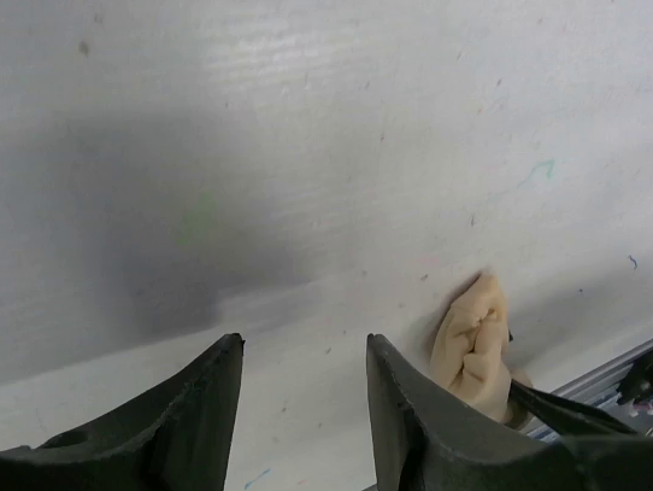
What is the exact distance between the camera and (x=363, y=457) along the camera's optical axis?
27.4 cm

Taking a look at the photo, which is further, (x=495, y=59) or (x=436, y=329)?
(x=436, y=329)

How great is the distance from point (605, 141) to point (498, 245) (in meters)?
0.062

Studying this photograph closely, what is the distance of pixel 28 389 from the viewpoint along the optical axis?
0.443 feet

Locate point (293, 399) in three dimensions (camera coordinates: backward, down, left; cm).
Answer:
(-20.2, 6.7, 1.4)

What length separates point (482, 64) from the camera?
143 millimetres

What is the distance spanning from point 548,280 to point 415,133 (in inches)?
5.83

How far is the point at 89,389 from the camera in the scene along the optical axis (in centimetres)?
14.6

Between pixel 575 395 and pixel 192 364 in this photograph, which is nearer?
pixel 192 364

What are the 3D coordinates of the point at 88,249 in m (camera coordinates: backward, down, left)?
(-0.119, 0.001, 0.060)

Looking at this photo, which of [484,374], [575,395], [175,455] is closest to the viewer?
[175,455]

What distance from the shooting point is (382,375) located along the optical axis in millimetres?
108

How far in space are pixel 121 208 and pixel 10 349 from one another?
5.1 centimetres

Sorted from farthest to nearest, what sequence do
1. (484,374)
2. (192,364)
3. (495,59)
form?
1. (484,374)
2. (495,59)
3. (192,364)

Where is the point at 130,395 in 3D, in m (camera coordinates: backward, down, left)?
(-0.156, 0.050, 0.066)

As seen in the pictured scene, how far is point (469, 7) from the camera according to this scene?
0.426 feet

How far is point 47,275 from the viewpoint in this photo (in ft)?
0.387

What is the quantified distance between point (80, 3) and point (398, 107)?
0.083m

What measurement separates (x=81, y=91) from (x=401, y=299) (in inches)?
5.47

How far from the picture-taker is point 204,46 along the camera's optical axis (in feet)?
0.344

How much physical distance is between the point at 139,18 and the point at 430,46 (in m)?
0.076

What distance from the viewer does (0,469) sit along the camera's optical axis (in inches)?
1.56

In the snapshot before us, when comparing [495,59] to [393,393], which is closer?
[393,393]
